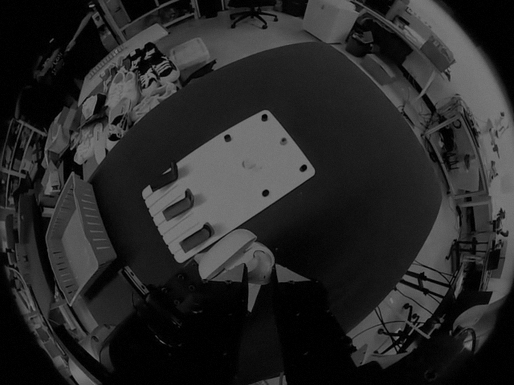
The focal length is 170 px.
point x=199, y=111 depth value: 30.5 cm.
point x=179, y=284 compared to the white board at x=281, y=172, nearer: Point x=179, y=284.
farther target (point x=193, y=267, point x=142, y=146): Point x=142, y=146.
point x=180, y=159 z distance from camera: 29.4 cm.
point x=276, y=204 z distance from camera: 29.2 cm.
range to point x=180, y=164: 28.4 cm.
